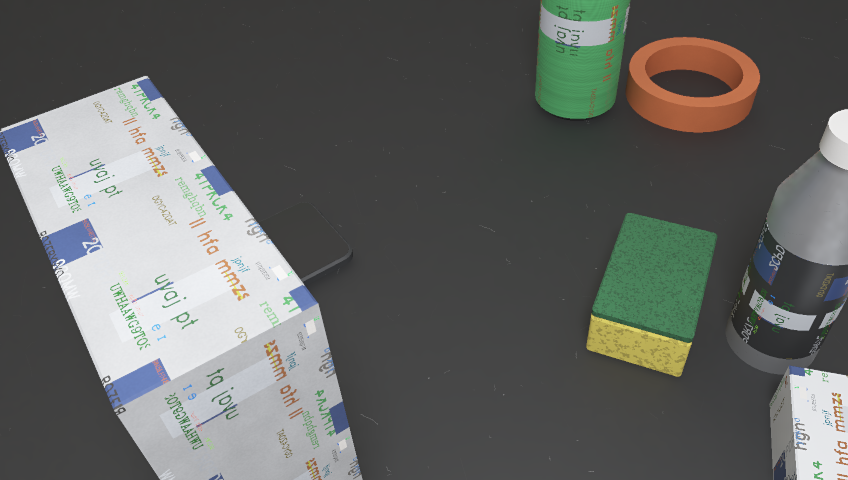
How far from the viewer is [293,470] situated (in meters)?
0.263

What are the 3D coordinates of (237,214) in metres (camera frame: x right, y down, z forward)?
(-0.061, -0.008, 0.245)

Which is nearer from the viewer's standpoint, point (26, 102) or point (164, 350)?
point (164, 350)

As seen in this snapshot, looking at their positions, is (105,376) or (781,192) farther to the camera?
(781,192)

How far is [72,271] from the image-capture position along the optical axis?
231 millimetres

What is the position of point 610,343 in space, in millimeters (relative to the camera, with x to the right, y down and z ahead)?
(108, 60, 433)

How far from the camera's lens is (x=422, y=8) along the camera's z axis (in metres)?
0.748

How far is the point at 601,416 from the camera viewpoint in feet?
1.367

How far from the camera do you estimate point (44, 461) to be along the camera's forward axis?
0.418 m

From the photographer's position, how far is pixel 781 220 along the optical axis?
368 millimetres

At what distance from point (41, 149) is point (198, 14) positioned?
0.536 m

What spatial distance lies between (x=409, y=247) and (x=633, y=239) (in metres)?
0.151

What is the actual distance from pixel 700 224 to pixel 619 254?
10.2 centimetres

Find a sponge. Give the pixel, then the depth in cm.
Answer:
[652,293], 42.6 cm

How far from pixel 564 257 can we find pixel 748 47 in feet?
1.026

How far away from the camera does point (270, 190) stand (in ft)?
1.862

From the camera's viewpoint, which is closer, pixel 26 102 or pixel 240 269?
pixel 240 269

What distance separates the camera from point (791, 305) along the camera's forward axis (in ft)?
1.275
